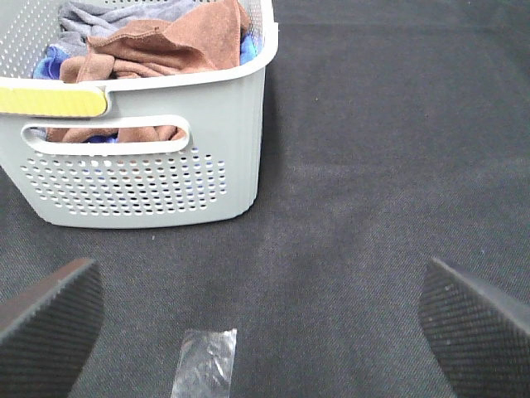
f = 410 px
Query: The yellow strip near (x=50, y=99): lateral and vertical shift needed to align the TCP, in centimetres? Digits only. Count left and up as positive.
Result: [13.6, 2.6]
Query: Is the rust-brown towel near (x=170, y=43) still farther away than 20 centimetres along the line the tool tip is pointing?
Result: yes
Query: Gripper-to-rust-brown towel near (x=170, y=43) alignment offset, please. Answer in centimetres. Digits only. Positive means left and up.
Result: [9.4, 5.4]
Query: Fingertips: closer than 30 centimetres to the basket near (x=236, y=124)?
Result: yes
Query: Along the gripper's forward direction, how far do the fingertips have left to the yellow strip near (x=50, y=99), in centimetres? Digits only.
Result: 17.0
